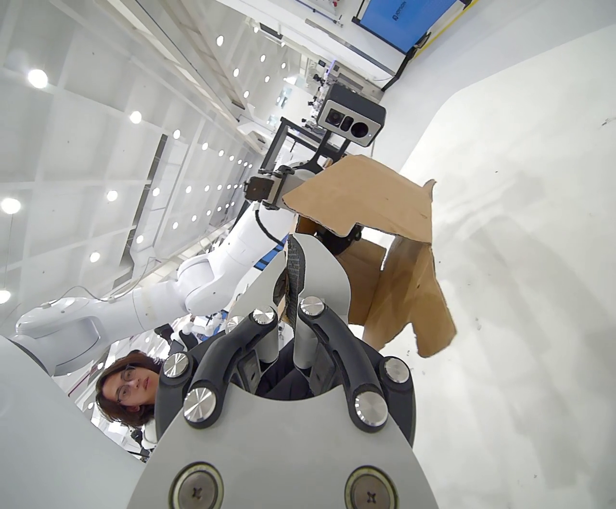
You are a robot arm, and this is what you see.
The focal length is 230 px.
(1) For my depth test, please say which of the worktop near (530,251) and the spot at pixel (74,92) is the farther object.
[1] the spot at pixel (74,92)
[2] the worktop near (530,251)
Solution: 1
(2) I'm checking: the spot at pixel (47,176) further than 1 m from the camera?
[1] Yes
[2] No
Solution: 1
